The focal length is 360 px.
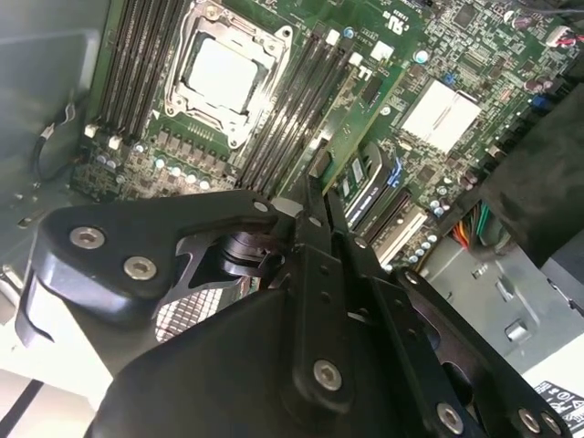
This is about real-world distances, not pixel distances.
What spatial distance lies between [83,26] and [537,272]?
1.124 ft

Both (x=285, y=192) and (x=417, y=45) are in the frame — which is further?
(x=285, y=192)

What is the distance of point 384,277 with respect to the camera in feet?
0.389

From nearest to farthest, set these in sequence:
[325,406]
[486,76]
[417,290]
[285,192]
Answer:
[325,406] → [417,290] → [486,76] → [285,192]

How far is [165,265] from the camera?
0.256ft

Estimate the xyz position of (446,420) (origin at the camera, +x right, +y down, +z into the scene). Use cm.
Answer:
(2.8, 3.7, 6.5)

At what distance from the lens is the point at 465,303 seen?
27.9 cm

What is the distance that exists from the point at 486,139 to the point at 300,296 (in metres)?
0.267

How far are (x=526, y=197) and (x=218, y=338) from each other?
23.6 centimetres

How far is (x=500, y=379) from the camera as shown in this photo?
90 millimetres

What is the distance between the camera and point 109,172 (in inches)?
12.70

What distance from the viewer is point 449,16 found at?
0.245 metres

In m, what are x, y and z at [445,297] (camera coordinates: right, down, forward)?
(0.129, 0.068, 0.300)

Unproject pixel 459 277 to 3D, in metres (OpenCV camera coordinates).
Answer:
(0.139, 0.051, 0.297)

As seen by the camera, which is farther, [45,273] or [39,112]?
[39,112]

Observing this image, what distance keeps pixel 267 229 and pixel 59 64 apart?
0.216 meters

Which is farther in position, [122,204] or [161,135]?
[161,135]

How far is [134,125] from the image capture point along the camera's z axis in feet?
0.963

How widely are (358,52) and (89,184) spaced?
0.261 meters

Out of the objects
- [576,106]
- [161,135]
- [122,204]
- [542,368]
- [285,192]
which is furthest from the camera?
[285,192]

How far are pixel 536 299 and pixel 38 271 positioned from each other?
25.9 centimetres

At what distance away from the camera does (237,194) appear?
0.118 metres

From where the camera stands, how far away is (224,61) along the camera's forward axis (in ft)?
0.857
